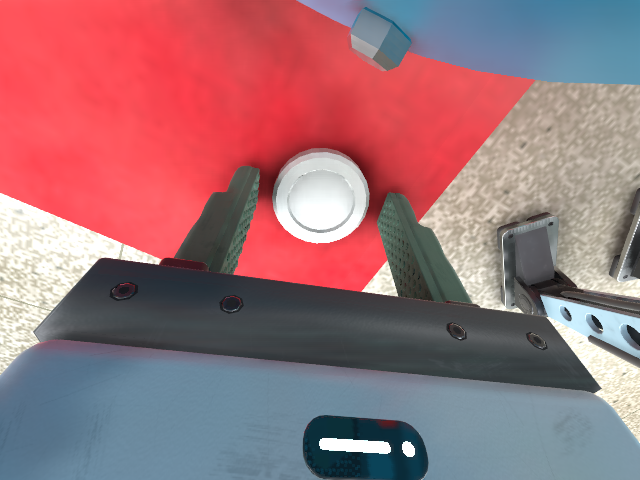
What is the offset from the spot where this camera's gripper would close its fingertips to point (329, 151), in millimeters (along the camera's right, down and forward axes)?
(3, -19, -15)

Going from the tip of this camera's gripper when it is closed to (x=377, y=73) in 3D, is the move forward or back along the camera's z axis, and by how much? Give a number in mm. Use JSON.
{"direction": "back", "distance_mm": 26}

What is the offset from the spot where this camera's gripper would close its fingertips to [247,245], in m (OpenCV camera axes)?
(-0.043, 0.026, 0.016)

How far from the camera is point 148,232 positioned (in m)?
0.16

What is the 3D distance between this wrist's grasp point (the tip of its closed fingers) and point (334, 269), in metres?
0.05

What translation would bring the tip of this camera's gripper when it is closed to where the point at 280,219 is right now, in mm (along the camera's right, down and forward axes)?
(-21, 12, -4)

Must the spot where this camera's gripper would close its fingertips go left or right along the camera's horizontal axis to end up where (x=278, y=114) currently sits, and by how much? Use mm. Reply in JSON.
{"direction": "left", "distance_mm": 20}

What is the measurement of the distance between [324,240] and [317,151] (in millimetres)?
46

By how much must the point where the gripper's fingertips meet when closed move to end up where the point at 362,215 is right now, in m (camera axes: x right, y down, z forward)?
(0.021, 0.010, -0.004)

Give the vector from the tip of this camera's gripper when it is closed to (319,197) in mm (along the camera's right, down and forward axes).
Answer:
(-1, 1, -7)

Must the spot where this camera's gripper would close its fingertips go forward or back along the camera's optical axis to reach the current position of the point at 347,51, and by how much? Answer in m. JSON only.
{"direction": "back", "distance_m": 0.030}

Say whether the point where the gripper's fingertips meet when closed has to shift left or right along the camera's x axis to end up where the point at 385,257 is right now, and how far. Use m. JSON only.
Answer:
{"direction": "right", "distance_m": 0.039}

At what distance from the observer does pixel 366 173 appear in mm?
148

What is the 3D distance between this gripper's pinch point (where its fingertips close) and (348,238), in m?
0.03

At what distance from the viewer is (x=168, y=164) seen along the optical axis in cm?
14.2

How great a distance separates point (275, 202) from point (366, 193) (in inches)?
1.78

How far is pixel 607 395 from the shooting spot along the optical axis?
793 mm

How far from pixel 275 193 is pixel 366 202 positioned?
0.149 feet

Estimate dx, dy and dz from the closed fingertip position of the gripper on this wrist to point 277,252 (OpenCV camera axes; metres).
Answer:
(-0.026, 0.030, 0.019)

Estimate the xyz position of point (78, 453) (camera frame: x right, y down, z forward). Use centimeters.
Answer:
(-3.0, 2.7, 3.6)
